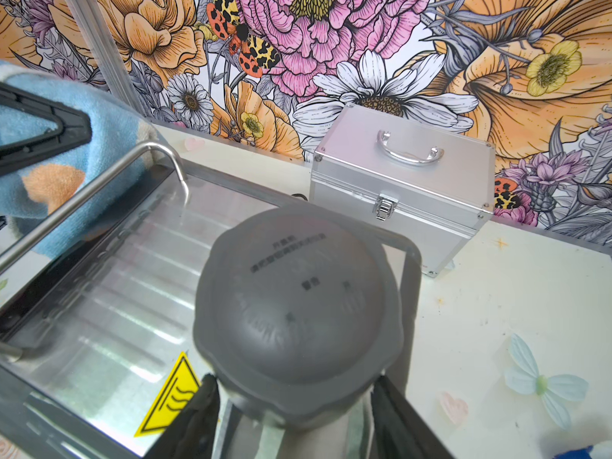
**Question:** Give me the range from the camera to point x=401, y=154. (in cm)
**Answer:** around 39.9 centimeters

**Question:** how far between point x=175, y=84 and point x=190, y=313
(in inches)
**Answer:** around 25.9 inches

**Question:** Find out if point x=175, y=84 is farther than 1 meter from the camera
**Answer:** no

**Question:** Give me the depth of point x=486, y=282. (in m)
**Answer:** around 0.471 meters

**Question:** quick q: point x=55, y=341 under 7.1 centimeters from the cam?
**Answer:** no

